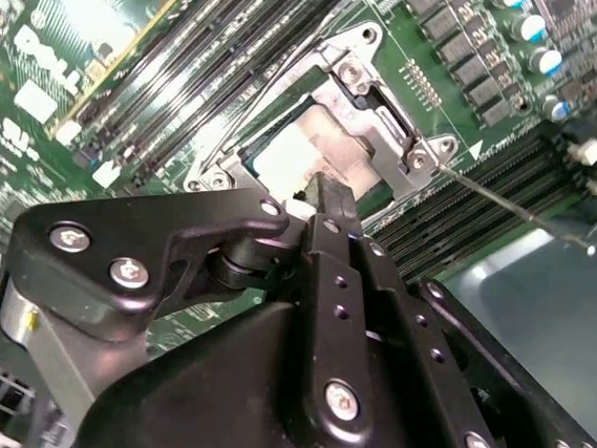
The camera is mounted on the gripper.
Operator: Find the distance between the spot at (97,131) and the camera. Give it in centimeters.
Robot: 16.3 cm
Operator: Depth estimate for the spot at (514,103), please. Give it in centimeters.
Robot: 16.6 cm
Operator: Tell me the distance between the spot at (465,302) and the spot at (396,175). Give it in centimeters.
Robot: 7.7 cm
